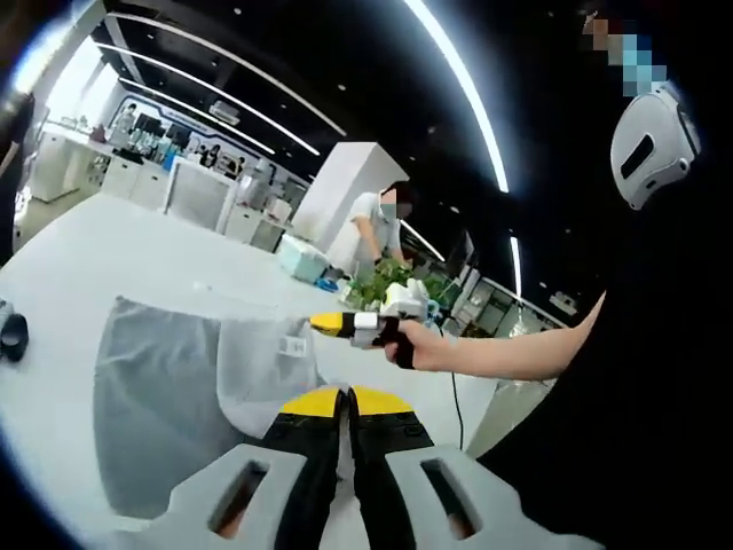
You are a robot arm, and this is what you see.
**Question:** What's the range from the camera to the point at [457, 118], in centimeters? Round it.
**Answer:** Somewhere near 208 cm.

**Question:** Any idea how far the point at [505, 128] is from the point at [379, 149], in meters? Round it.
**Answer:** My estimate is 2.07 m.

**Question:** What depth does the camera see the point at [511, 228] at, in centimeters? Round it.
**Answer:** Estimated at 343 cm.

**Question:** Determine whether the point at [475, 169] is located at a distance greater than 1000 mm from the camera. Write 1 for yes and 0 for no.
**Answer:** 1

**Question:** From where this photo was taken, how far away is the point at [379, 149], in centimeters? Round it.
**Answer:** Close to 339 cm.

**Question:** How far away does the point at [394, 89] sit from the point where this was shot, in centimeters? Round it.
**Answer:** Close to 213 cm.

